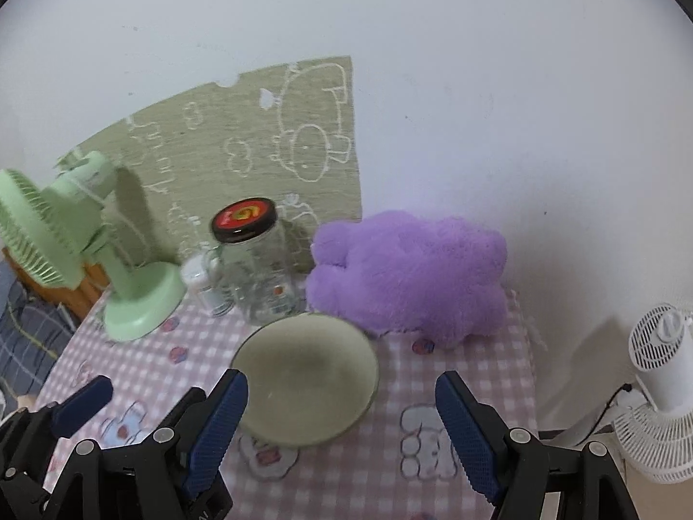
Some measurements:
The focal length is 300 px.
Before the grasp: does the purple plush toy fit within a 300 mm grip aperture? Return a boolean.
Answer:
True
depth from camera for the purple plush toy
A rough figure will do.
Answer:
288 mm
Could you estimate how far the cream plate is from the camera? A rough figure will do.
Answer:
271 mm
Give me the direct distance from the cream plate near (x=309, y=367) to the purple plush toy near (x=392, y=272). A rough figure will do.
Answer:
122 mm
